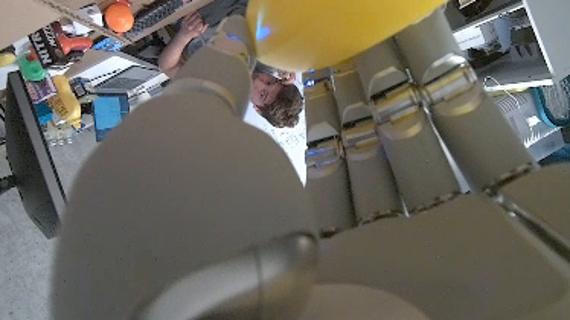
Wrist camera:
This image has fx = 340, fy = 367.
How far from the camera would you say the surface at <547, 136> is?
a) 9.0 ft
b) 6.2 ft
b)
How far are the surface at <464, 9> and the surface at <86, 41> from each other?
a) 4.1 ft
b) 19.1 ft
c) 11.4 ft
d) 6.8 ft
d)
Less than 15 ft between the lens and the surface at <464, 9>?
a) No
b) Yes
b)
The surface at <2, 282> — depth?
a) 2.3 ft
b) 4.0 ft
b)
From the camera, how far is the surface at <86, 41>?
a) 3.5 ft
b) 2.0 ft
a)
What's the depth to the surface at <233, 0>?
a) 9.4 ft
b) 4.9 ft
b)
